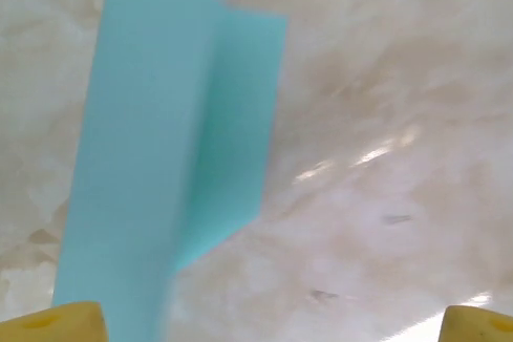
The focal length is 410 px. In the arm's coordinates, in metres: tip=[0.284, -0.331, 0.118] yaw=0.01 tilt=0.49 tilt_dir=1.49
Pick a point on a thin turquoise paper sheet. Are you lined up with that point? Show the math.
Thin turquoise paper sheet: pixel (204, 164)
Going straight down, the gripper lands at: (261, 250)
Offset right in the picture ≈ -0.029 m
Offset up in the picture ≈ 0.043 m
Picture right, in the arm's axes = (cos(yaw), sin(yaw)) = (cos(0.01), sin(0.01)) = (1.000, 0.010)
Picture up, in the arm's axes = (-sin(yaw), cos(yaw)) = (-0.010, 1.000)
Move = offset right × picture right + offset up × picture up = -0.029 × (1.000, 0.010) + 0.043 × (-0.010, 1.000) = (-0.029, 0.043) m
Target = tip + move = (0.284, -0.331) + (-0.029, 0.043) = (0.255, -0.288) m
Length of the move = √((-0.029)² + 0.043²) = 0.052 m
Lined up (within 0.02 m)? 0.052 ≥ 0.02, so no
